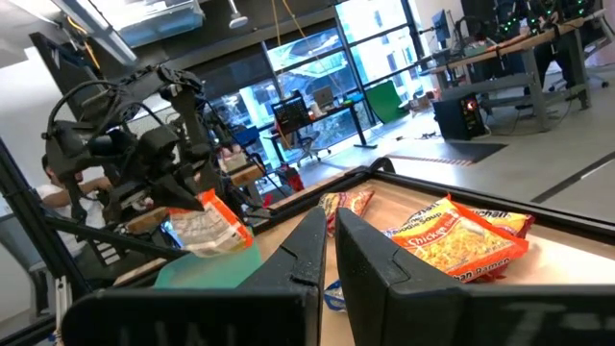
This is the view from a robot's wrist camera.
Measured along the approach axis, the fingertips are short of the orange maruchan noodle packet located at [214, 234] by 33 cm.
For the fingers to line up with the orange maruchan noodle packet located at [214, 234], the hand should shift 16 cm left.
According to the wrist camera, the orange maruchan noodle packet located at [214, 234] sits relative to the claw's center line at 21 cm down.
